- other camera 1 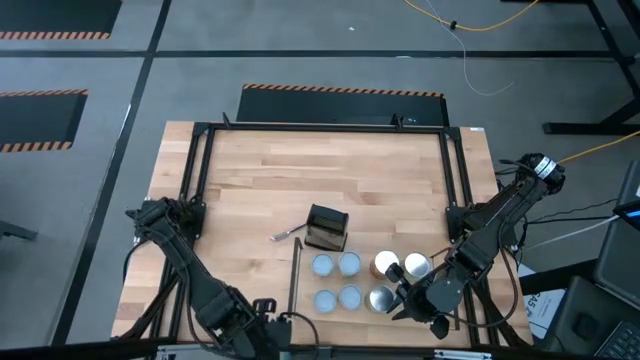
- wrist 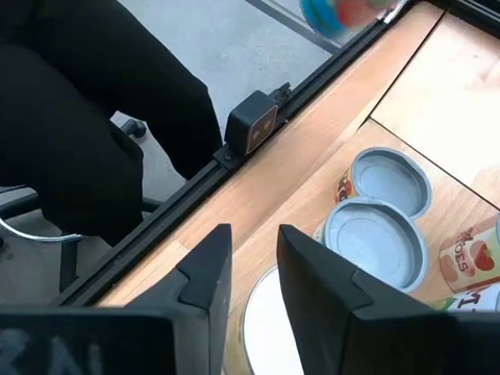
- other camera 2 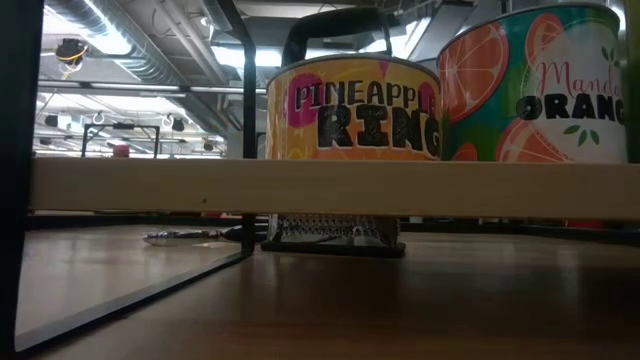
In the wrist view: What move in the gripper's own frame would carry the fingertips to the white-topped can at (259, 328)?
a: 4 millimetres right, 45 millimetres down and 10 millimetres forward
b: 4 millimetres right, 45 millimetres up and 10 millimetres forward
a
